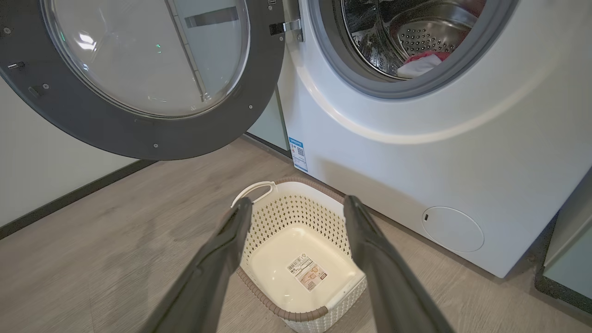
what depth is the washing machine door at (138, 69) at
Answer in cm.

36.1 centimetres

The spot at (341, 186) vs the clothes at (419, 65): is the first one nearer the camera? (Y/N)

N

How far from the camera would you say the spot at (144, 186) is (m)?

0.901 metres

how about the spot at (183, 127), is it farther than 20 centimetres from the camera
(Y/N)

Y

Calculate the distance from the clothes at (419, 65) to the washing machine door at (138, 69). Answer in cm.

55.3 centimetres

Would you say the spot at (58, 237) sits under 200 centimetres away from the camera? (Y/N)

Y

